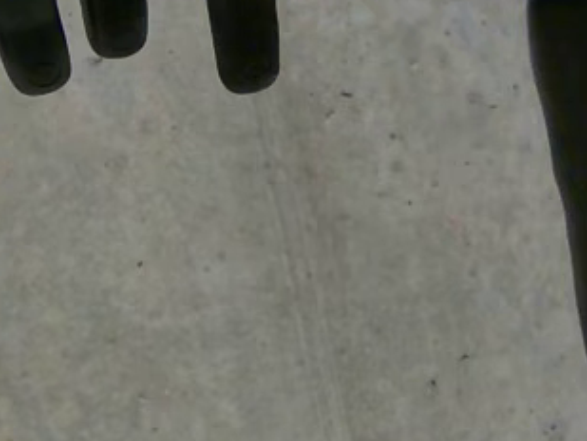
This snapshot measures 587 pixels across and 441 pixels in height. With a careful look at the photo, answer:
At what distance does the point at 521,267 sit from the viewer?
0.72 m

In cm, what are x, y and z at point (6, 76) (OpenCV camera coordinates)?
(-22.9, -11.4, 59.5)

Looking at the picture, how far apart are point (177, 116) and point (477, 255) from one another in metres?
0.30

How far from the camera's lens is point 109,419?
593mm

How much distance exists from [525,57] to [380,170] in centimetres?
19.3

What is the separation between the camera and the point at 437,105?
71.0cm

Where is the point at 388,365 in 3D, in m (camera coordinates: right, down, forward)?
(0.085, 0.132, 0.671)

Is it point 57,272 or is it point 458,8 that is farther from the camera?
point 458,8

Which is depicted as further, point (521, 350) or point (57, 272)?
point (521, 350)

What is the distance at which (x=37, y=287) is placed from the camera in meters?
0.59

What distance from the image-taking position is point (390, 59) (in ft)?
2.30

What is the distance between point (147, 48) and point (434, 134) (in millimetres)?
271

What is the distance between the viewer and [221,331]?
0.63 meters

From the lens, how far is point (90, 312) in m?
0.60

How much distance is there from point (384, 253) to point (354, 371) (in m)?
0.11

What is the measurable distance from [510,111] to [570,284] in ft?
0.58

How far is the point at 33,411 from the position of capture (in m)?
0.58

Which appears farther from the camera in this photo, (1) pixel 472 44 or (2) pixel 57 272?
(1) pixel 472 44

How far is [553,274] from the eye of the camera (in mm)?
731

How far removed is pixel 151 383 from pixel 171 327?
49mm

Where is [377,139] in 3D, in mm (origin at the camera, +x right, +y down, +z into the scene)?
(75, -72, 689)
